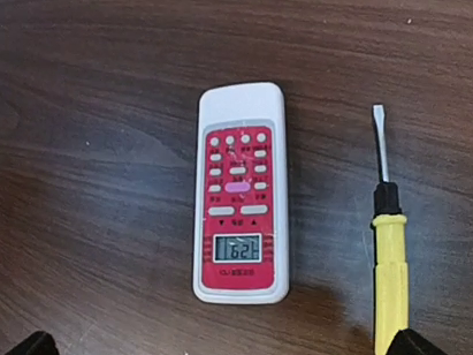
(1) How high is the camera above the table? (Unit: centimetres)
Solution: 22.7
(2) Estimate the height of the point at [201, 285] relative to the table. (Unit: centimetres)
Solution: 1.6
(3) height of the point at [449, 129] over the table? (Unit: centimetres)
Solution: 0.0
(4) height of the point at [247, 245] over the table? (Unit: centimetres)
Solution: 1.7
